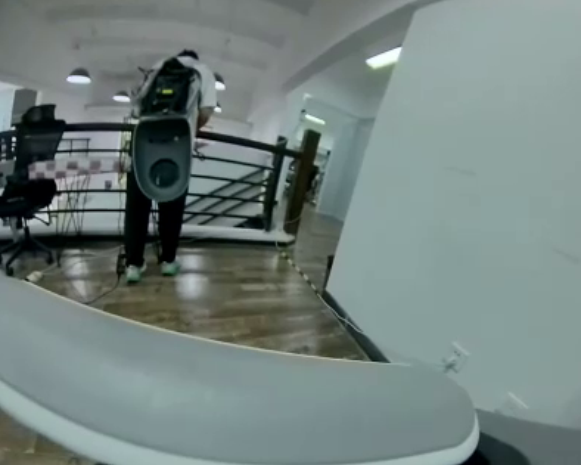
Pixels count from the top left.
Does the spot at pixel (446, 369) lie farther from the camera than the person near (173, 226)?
no
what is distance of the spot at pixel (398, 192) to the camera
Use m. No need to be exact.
0.99
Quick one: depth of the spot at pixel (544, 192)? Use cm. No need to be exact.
39
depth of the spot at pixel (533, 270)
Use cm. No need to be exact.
39
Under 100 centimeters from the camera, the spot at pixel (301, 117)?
no
